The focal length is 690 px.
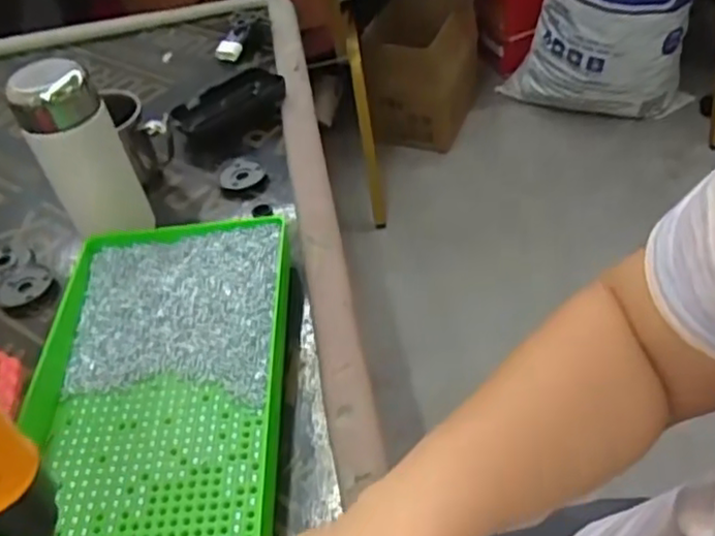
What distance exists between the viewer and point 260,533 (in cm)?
37.0

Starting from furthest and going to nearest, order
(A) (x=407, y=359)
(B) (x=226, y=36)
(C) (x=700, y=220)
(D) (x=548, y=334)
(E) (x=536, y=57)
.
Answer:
(E) (x=536, y=57)
(A) (x=407, y=359)
(B) (x=226, y=36)
(D) (x=548, y=334)
(C) (x=700, y=220)

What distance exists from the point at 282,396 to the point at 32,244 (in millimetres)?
277

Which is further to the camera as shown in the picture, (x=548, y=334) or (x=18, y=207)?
(x=18, y=207)

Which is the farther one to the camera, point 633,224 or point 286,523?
point 633,224

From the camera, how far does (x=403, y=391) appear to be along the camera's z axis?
1.440 meters

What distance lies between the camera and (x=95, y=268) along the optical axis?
50.3 centimetres

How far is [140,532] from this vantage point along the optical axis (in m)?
0.379

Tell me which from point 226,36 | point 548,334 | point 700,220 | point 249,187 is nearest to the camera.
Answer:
point 700,220

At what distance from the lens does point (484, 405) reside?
318 mm

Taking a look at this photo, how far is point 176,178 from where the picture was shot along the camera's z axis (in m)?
0.627

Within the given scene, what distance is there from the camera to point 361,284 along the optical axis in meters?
1.551

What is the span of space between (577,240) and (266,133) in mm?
1144

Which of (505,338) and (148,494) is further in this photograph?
(505,338)

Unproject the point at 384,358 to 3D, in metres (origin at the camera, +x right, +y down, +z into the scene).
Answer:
(0.059, 0.193, 1.466)

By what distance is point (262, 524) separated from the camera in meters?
0.374

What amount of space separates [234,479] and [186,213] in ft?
0.887

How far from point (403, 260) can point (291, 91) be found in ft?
3.120

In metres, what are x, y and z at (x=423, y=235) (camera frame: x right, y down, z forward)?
(0.160, -0.078, 1.659)

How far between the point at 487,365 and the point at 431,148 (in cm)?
72.2

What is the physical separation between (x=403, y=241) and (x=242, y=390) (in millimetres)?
1253

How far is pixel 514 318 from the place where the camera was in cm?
152.8

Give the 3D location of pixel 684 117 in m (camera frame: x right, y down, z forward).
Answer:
(0.970, -0.447, 1.969)
